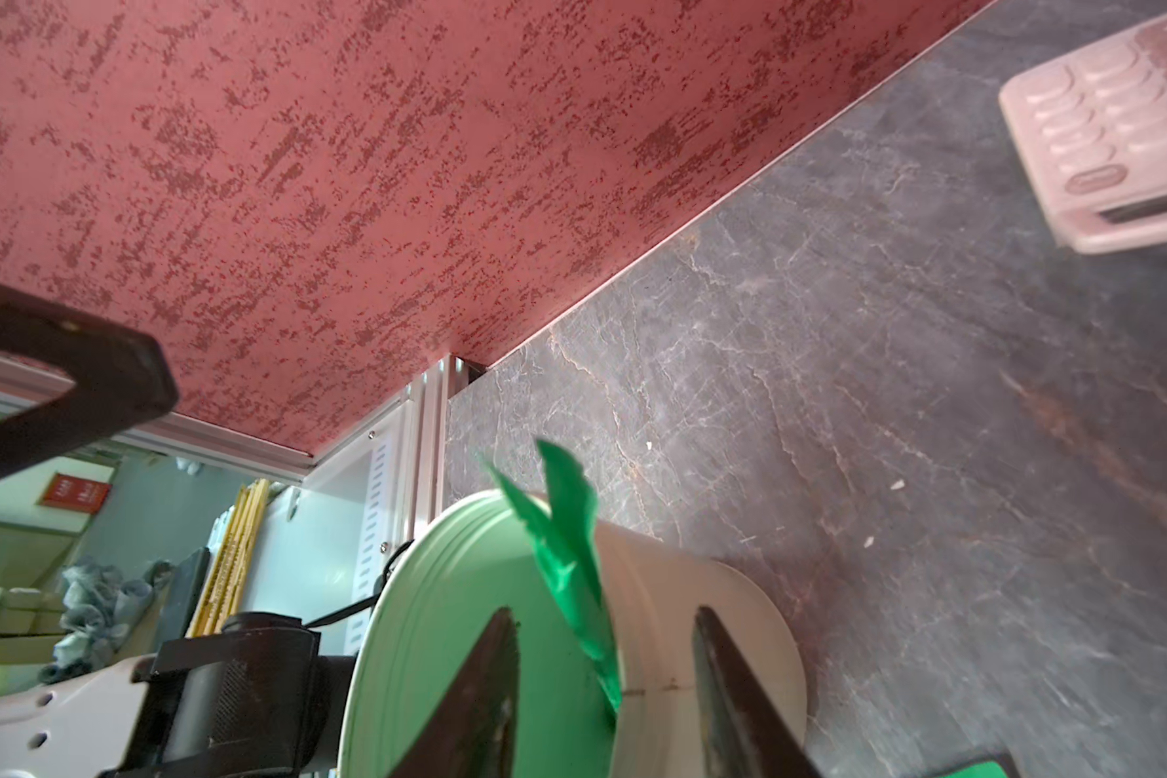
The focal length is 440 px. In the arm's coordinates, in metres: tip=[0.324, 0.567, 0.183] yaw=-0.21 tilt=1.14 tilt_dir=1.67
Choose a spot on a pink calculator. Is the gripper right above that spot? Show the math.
Pink calculator: at (1124, 118)
Going straight down, the gripper lands at: (627, 640)
Offset right in the picture ≈ 0.193 m
Offset up in the picture ≈ 0.192 m
Picture right, in the arm's axes = (cos(yaw), sin(yaw)) = (cos(-0.21), sin(-0.21)) = (0.978, -0.208)
Picture up, in the arm's axes = (-sin(yaw), cos(yaw)) = (0.208, 0.978)
Move = offset right × picture right + offset up × picture up = 0.193 × (0.978, -0.208) + 0.192 × (0.208, 0.978) = (0.229, 0.148) m
Target = tip + move = (0.324, 0.567) + (0.229, 0.148) = (0.553, 0.715) m
Distance to move = √(0.229² + 0.148²) = 0.273 m
Lined up (within 0.02 m)? 0.273 ≥ 0.02, so no
